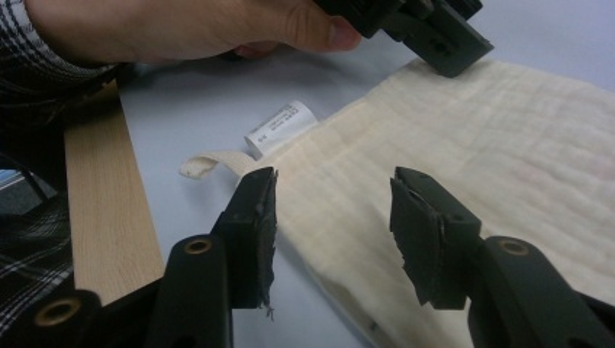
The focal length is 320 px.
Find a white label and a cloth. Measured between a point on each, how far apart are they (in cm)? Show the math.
White label: pixel (293, 119), depth ≈ 15.9 cm
Cloth: pixel (505, 129), depth ≈ 14.5 cm
Difference across the image ≈ 9.9 cm
Depth difference = 15.9 - 14.5 = 1.4 cm
Distance = √(difference across the image² + depth difference²) = √(9.9² + 1.4²) = 10.0 cm
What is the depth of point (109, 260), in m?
0.141
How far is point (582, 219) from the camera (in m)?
0.121
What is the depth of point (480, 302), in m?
0.067
